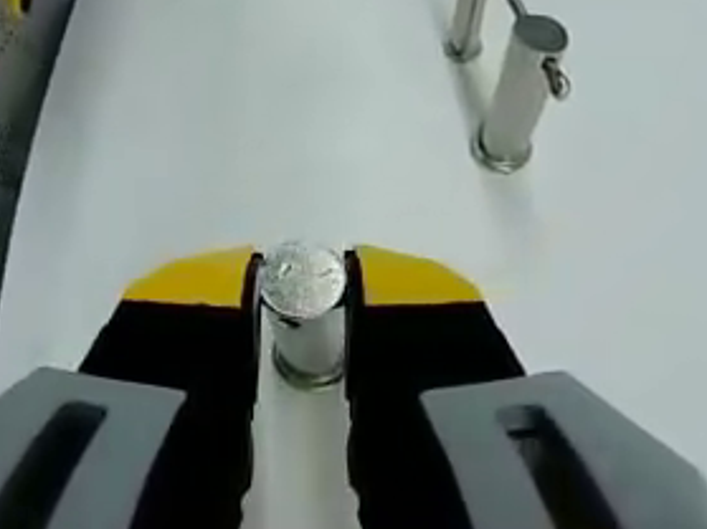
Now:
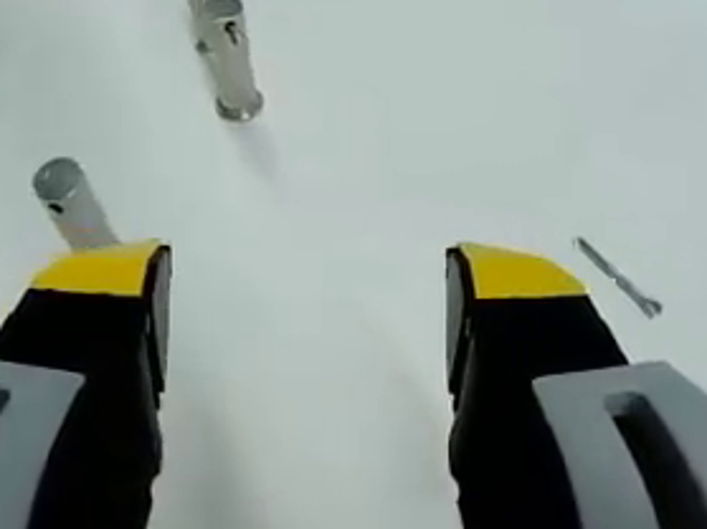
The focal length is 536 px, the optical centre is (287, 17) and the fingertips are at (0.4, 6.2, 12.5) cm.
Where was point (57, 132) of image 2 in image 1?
[230, 113]
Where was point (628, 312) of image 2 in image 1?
out of view
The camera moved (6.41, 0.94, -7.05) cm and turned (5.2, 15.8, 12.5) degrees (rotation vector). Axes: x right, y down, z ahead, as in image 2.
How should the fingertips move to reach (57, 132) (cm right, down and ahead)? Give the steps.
Same point in image 1: (230, 113)
Lens distortion: too large to triangulate
Depth ≈ 27.2 cm
Right of the camera ≈ -12.7 cm
Down from the camera ≈ 6.4 cm
Offset = (right, down, depth) − fingertips = (-12.7, 6.4, 27.2) − (0.4, 6.2, 12.5) = (-13.1, 0.2, 14.7) cm
Would the fingertips close on that exact spot? no
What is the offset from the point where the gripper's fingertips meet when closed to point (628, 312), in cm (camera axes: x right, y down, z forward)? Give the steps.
Same point in image 1: out of view, so can't triangulate
Depth ≈ 16.0 cm
Right of the camera ≈ 13.8 cm
Down from the camera ≈ 12.0 cm
Offset = (right, down, depth) − fingertips = (13.8, 12.0, 16.0) − (0.4, 6.2, 12.5) = (13.4, 5.8, 3.5) cm
Would the fingertips close on that exact spot? no
